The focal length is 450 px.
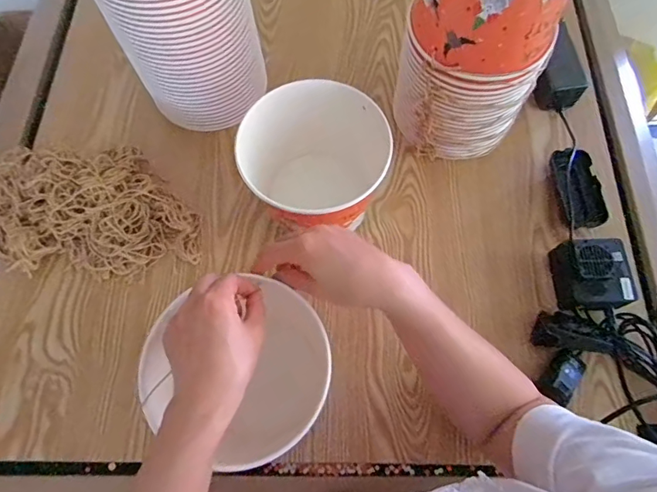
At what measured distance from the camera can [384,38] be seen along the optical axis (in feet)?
2.21

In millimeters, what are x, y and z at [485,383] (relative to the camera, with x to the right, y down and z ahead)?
(145, 127, 411)

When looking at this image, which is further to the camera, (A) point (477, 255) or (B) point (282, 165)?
(A) point (477, 255)

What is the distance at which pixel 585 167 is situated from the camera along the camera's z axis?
564 millimetres

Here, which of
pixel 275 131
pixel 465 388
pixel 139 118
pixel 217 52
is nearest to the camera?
pixel 465 388

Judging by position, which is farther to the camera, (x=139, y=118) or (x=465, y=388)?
(x=139, y=118)

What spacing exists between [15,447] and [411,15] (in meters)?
0.63

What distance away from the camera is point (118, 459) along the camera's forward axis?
493mm

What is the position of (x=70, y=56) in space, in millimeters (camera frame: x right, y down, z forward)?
(-386, -285, 683)

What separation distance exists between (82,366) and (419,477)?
1.302 feet

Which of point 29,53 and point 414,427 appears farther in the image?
point 29,53

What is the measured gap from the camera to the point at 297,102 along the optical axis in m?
0.47

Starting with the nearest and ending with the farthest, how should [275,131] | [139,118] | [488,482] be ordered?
[488,482] → [275,131] → [139,118]

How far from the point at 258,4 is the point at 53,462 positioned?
2.193 ft

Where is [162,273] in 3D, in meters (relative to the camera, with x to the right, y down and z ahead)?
(-0.202, 0.033, 0.554)

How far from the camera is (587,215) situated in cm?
55.3

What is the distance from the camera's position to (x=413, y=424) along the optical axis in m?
0.50

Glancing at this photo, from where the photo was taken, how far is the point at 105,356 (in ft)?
1.73

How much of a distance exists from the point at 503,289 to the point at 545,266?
0.06 m

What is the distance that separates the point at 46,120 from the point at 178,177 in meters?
0.22

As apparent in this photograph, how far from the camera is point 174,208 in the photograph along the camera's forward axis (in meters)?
0.56

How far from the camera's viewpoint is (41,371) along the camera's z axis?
51.9cm

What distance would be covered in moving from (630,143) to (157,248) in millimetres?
653
